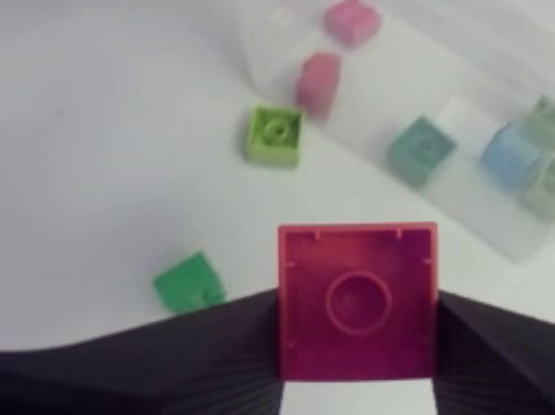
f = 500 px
closer one (the red brick at pixel (358,303), point (536,340)): point (536,340)
viewer distance to point (162,296): 0.244 m
point (46,157) → the red brick at pixel (358,303) length: 0.288 m
measured depth of point (46,157): 0.318 m
point (414,159) camera depth: 0.271 m
